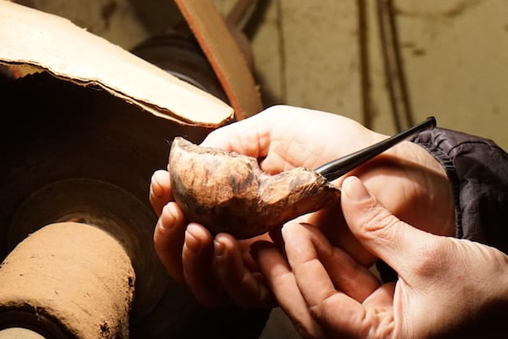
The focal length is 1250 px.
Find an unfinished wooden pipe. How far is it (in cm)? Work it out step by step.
Pixel: (258, 190)
Opposite edges: (174, 196), (435, 123)
Span in the image = sqrt((435 - 174)**2 + (196 - 123)**2) = 271 px
Physical span ~ 16.2 cm
Depth = focal length * physical span / span in the image = 1250 * 16.2 / 271 = 74.7 cm
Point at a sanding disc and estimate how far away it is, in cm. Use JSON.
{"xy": [61, 184], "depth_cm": 86.8}
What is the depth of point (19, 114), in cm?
85.1
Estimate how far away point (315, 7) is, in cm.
128.3
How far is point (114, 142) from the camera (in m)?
0.86
